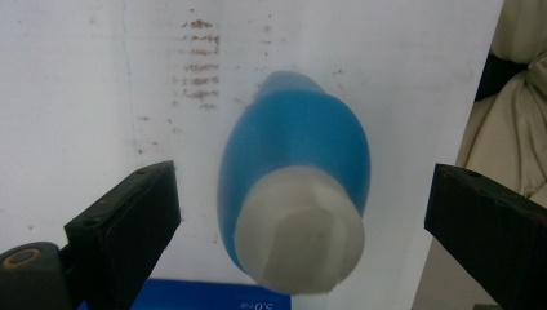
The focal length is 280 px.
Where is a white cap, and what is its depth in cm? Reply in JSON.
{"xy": [298, 240], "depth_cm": 5.9}
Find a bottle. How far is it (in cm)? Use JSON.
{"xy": [294, 165], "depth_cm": 7.7}
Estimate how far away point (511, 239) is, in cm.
6.6
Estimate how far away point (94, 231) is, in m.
0.059
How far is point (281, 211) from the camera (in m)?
0.060
